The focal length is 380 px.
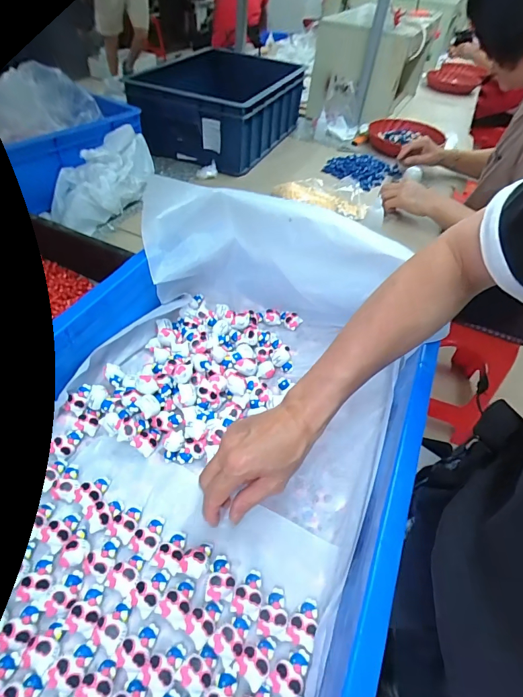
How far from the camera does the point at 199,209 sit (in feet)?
1.61

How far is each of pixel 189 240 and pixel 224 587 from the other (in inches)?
16.28

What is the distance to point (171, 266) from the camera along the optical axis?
0.51 m

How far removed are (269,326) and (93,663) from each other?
1.373ft

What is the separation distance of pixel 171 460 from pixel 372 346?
0.823ft

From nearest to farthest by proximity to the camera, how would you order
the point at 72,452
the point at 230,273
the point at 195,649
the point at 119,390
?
the point at 195,649 < the point at 72,452 < the point at 119,390 < the point at 230,273

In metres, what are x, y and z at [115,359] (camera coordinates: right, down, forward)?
(-0.191, 0.015, 0.497)

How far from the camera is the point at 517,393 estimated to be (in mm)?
1077

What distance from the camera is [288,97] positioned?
3.575 feet

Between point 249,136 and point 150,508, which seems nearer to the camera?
point 150,508

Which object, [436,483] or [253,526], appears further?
[253,526]

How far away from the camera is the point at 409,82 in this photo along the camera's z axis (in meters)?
1.49

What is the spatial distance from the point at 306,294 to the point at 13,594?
0.45 metres

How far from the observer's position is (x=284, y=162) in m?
1.07

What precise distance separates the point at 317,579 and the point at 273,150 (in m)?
1.07

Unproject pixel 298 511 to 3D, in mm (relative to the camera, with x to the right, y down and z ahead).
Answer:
(39, 173, 400)

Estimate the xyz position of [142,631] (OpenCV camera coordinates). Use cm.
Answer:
(-9.9, 23.5, 31.3)

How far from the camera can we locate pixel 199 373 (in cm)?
46.4

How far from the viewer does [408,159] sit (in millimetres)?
1042

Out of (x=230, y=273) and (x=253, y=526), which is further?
(x=230, y=273)

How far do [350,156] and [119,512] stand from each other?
1.08 m

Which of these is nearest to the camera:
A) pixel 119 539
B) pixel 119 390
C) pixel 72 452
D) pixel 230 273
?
pixel 119 539

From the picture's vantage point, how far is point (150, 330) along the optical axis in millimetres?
530
